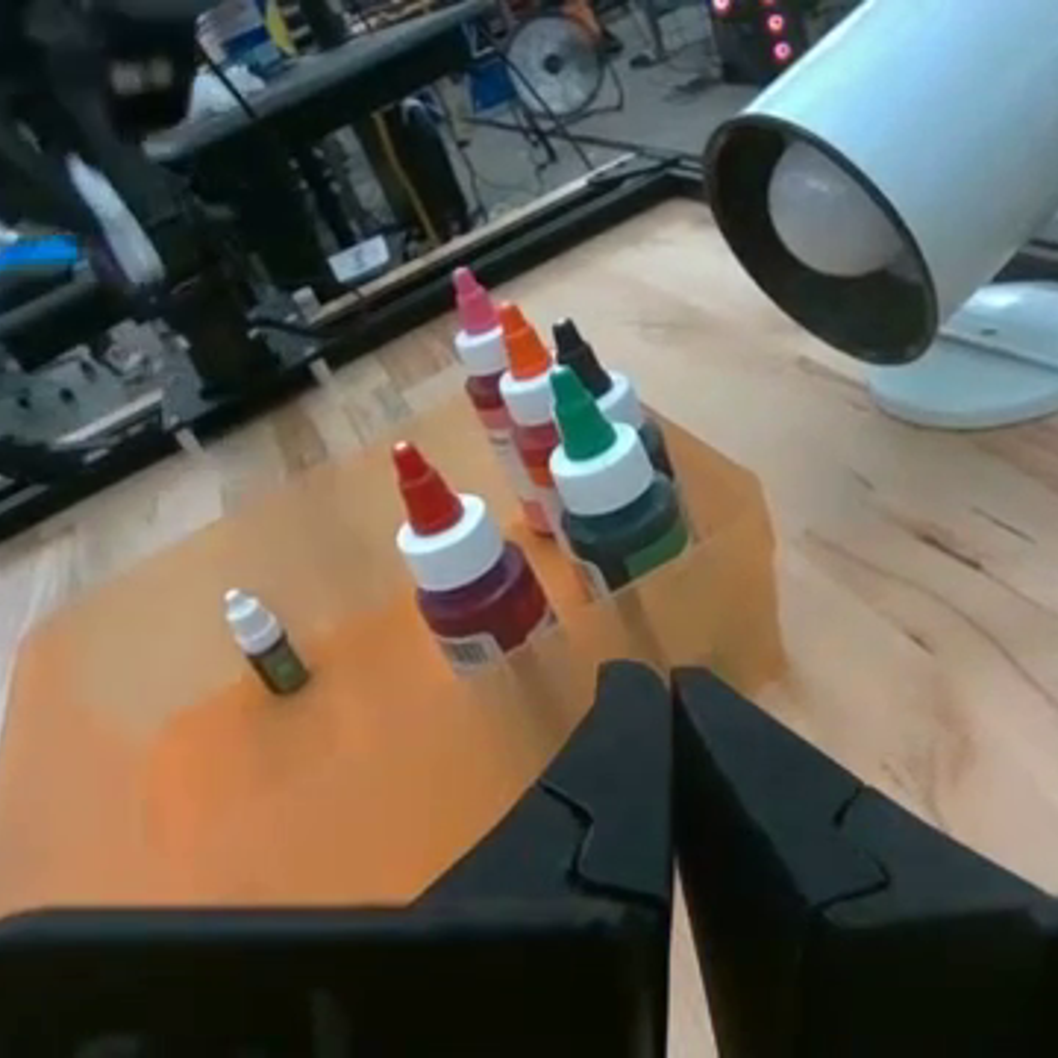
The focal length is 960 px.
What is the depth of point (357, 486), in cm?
41.1
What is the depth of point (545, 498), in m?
0.35
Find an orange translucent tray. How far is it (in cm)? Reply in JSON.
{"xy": [189, 792], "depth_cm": 37.2}
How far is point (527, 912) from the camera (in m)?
0.04
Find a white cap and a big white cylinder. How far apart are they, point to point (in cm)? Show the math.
White cap: at (601, 483), depth ≈ 26.5 cm
Big white cylinder: at (933, 92), depth ≈ 30.0 cm
Gap across the image ≈ 16.5 cm
Depth gap = 30.0 - 26.5 = 3.5 cm
Total distance = sqrt(gap across the image^2 + depth gap^2) = sqrt(16.5^2 + 3.5^2) = 16.9 cm
